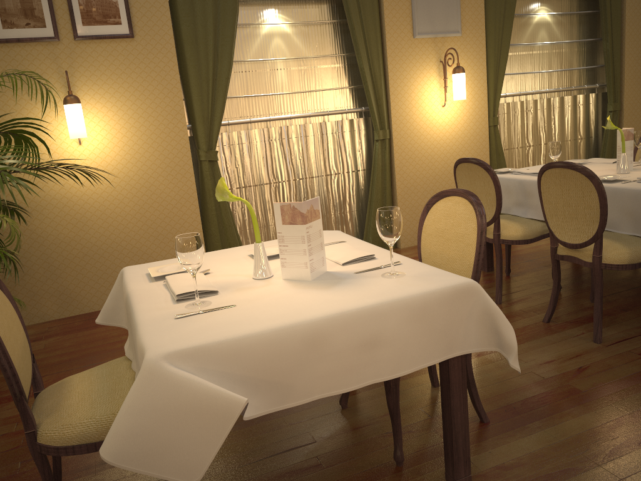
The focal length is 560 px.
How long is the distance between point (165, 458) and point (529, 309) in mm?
2684

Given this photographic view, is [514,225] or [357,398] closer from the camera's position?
[357,398]

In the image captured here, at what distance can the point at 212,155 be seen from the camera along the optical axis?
4516mm

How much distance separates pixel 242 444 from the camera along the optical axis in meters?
2.32

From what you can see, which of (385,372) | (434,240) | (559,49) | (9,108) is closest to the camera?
(385,372)

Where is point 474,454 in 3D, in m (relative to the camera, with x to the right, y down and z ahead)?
(0.58, 0.81, 2.10)

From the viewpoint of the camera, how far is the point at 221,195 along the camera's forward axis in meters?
1.93

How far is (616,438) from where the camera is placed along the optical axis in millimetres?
2107

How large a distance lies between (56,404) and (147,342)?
549mm

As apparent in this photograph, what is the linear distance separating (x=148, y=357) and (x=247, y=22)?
389 cm

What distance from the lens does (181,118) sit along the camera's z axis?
4.36 meters

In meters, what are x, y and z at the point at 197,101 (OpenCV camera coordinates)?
(-0.97, -1.10, 4.40)

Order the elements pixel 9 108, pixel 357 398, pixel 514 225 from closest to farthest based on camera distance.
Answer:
pixel 357 398, pixel 514 225, pixel 9 108

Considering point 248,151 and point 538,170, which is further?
point 248,151

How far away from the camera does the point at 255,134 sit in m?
4.79

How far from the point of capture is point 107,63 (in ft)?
13.4

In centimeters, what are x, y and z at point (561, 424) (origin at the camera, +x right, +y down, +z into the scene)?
(97, 74, 223)

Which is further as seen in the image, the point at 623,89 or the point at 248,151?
the point at 623,89

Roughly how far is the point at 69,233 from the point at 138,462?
3199mm

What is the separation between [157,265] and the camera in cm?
236

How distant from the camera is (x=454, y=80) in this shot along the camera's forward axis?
4.93 m

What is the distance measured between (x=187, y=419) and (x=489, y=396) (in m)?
1.58

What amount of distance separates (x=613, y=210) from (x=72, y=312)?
3.81m
